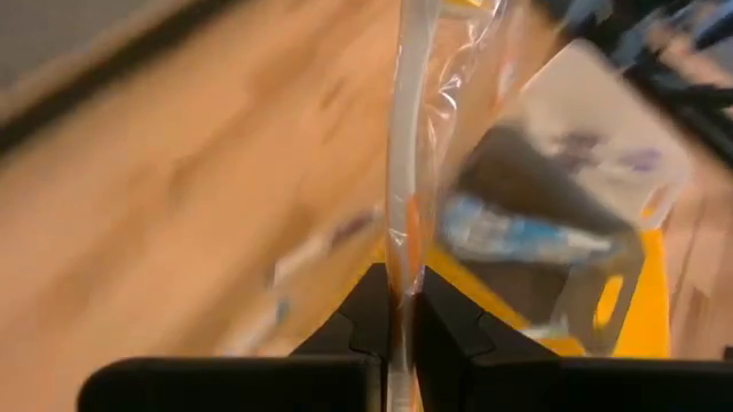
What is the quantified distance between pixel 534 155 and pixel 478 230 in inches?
4.18

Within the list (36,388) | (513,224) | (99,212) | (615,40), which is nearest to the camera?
(36,388)

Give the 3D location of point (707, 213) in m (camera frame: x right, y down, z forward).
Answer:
(0.480, 0.005, 0.520)

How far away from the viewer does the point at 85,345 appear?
0.899 feet

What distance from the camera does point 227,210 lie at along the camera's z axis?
13.11 inches

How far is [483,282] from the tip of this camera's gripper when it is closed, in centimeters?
29.7

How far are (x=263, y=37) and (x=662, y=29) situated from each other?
1.787 ft

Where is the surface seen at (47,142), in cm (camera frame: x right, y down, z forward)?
(-26.9, -5.6, 30.6)

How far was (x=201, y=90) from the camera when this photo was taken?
359mm

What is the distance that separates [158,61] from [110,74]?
0.043 meters

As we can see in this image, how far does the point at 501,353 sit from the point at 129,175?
1.144 ft

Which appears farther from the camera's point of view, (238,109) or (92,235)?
(238,109)

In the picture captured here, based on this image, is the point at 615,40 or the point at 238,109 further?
the point at 615,40

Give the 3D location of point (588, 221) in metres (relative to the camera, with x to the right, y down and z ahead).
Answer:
(0.227, 0.012, 0.382)

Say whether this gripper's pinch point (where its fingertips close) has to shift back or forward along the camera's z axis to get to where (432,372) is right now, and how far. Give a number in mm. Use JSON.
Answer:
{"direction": "back", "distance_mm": 35}

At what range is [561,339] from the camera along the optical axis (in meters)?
0.311

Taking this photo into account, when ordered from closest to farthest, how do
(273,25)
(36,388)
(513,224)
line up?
1. (36,388)
2. (513,224)
3. (273,25)

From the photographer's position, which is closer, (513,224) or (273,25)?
(513,224)

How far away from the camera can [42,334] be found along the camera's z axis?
0.269 metres

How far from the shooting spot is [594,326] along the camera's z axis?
0.338 meters

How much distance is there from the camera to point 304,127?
379mm

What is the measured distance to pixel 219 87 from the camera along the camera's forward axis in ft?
1.199

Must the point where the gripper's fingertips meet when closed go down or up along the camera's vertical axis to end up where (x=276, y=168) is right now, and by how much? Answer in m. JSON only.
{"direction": "up", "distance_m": 0.058}

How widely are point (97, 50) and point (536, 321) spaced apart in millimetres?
504

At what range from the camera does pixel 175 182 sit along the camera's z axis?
32.7cm

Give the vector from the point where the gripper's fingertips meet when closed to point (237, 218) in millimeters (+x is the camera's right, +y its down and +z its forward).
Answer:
(-128, -11, 224)

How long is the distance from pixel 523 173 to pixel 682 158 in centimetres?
19.1
